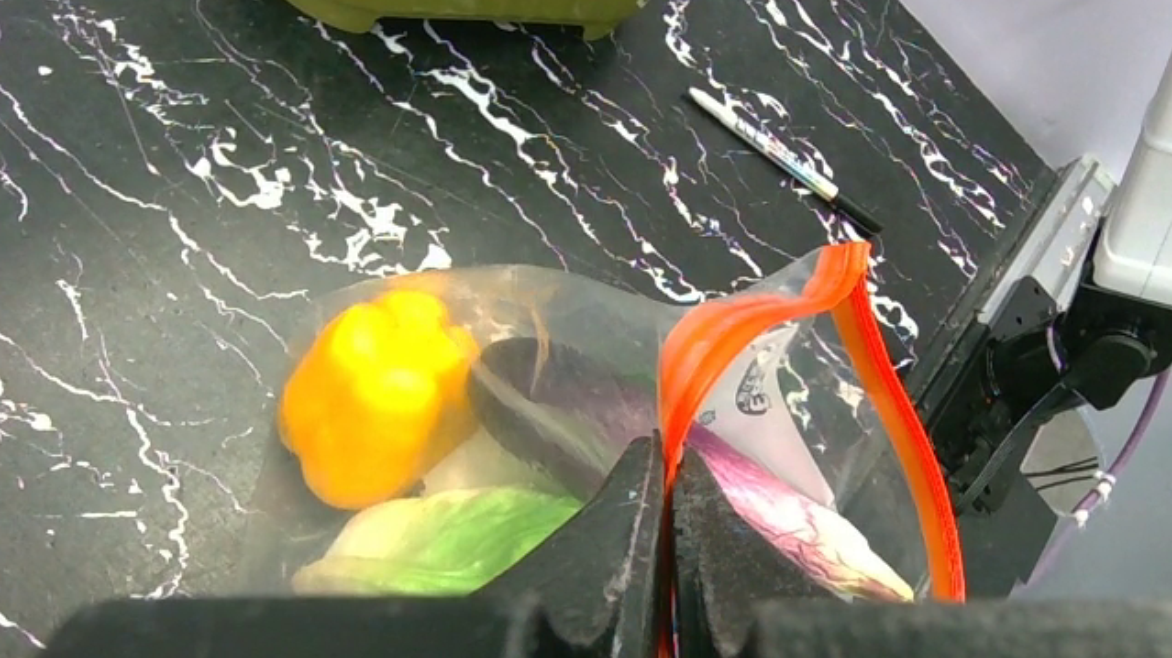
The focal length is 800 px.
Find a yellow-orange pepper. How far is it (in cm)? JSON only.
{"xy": [375, 409], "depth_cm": 28.3}
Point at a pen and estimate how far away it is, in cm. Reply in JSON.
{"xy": [747, 132], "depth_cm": 52.8}
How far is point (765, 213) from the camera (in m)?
0.516
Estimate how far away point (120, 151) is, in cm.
34.9
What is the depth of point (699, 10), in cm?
55.5
